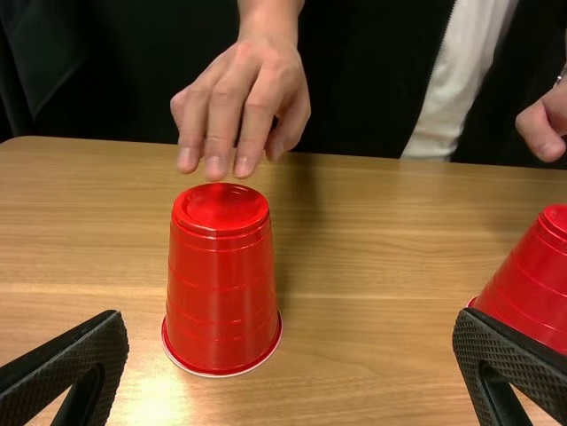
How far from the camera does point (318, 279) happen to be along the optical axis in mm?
340

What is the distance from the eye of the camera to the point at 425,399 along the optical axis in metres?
0.24

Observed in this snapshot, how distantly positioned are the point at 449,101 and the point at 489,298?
0.46 metres

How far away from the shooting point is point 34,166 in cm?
48.4

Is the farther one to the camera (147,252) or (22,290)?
(147,252)

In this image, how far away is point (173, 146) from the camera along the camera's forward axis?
589 mm

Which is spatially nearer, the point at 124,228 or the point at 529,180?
the point at 124,228

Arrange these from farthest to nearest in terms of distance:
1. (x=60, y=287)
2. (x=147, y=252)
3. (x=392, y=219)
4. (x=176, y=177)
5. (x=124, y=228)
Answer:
(x=176, y=177) → (x=392, y=219) → (x=124, y=228) → (x=147, y=252) → (x=60, y=287)

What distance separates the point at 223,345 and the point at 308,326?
0.08 m

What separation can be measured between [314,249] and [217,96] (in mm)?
219

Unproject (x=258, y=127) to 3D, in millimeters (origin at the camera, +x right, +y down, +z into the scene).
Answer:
(-17, -51, 211)

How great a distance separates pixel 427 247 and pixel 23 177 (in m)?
0.52

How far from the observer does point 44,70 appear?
590 mm

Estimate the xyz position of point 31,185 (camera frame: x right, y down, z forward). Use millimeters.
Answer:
(-327, -34, 439)

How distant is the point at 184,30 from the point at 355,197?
41.1cm

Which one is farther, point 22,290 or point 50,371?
point 22,290

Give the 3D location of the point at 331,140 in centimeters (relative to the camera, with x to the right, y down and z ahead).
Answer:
(8.8, -13.8, 67.6)

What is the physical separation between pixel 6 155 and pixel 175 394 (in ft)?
1.57

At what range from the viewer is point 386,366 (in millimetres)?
262

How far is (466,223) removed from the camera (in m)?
0.46

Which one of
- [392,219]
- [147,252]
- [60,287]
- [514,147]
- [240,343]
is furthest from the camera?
[514,147]

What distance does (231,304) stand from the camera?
0.723 feet

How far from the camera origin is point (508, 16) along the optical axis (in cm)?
57.4
